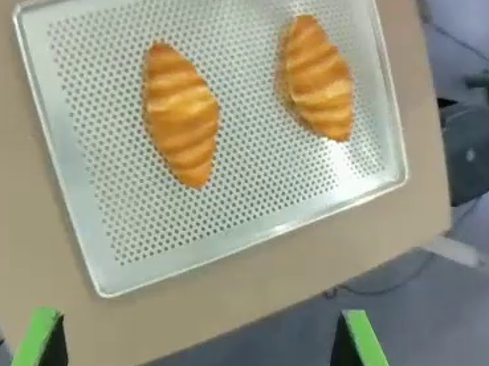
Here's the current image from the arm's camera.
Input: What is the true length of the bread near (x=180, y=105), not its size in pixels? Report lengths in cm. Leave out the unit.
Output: 12.3
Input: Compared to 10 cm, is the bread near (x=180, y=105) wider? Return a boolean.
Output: false
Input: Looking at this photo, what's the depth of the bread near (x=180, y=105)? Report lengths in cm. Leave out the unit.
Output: 44.3
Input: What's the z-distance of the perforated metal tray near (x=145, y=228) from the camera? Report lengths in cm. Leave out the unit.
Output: 49.5
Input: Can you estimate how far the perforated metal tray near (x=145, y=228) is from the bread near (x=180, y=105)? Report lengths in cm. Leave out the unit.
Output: 13.6
